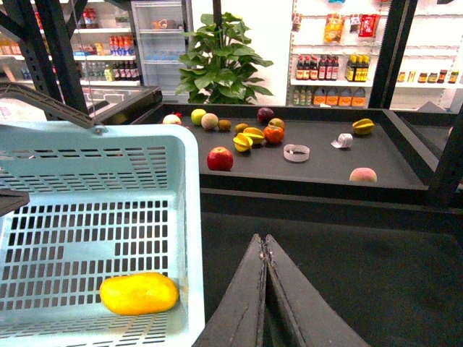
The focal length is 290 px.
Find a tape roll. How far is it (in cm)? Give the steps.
Position in the image: (296, 152)
Opposite edges: (283, 152), (309, 155)
Size in the image = sqrt((309 - 283)^2 + (155 - 152)^2) = 26 px
True size ≈ 9.9 cm
Depth = focal length * true size / size in the image = 290 * 9.9 / 26 = 110.4 cm
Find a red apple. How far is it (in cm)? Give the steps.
Position in the image: (221, 158)
Opposite edges: (207, 158), (233, 158)
Size in the image = 233 - 207 = 26 px
True size ≈ 9.2 cm
Depth = focal length * true size / size in the image = 290 * 9.2 / 26 = 102.6 cm
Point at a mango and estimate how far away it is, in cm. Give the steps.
Position in the image: (139, 293)
Opposite edges: (100, 298), (178, 289)
Size in the image = sqrt((178 - 100)^2 + (298 - 289)^2) = 79 px
True size ≈ 12.1 cm
Depth = focal length * true size / size in the image = 290 * 12.1 / 79 = 44.4 cm
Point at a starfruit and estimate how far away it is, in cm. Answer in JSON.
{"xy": [362, 126], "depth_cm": 126.8}
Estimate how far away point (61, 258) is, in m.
0.495
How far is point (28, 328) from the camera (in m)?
0.416
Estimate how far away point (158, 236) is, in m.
0.523
